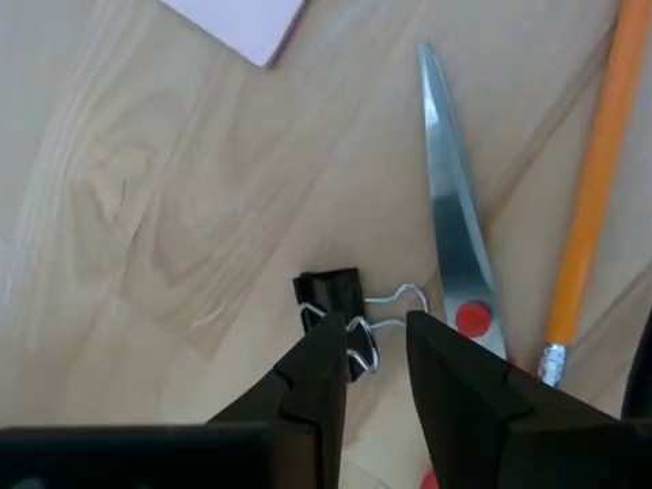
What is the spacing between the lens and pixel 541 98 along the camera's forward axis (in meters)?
0.122

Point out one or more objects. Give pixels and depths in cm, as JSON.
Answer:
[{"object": "red-handled scissors", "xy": [457, 245], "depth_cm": 13.3}, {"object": "black binder clip", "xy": [330, 294], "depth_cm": 14.3}, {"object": "orange pencil", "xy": [592, 177], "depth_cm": 12.0}]

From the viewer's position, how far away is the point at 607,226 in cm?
12.4

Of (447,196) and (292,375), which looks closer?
(292,375)

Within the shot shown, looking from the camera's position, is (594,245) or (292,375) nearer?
(292,375)

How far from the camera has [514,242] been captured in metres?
0.131

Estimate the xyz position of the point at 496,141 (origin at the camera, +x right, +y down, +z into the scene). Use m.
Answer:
(0.049, -0.030, 0.127)

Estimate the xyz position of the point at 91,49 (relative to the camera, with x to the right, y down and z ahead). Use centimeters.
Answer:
(-7.9, -6.6, 14.9)

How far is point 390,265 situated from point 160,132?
89 millimetres

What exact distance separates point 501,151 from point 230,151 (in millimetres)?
85

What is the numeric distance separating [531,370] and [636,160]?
68 millimetres

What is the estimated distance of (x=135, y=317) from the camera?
0.168 m

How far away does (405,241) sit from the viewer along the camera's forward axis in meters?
0.138

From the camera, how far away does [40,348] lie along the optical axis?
0.182 m

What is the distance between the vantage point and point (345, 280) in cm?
14.2

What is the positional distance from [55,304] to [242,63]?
0.397ft

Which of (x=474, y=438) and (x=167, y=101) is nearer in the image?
(x=474, y=438)

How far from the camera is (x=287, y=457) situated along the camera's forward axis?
0.042 metres
